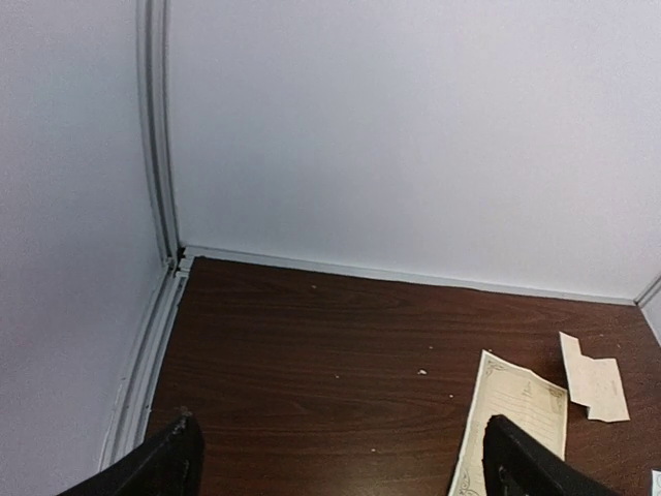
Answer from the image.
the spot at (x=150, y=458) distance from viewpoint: 65 millimetres
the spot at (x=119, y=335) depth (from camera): 380 millimetres
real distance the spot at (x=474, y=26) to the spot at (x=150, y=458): 483 millimetres
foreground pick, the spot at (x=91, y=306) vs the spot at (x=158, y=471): the spot at (x=158, y=471)
